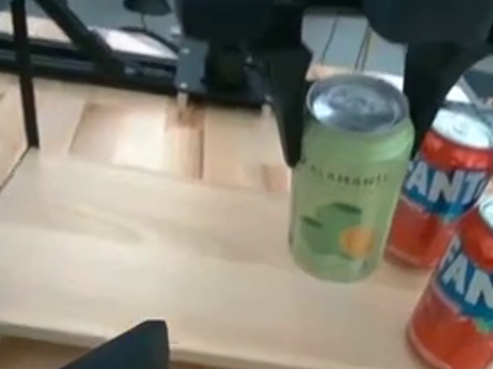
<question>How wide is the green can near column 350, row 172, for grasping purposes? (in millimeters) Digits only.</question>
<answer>60</answer>
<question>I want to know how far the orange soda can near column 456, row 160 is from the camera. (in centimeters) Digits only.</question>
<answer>41.7</answer>
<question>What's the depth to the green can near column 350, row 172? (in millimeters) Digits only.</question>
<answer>306</answer>
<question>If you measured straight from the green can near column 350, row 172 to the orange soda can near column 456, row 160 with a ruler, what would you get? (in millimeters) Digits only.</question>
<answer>145</answer>
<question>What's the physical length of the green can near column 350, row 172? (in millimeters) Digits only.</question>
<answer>127</answer>
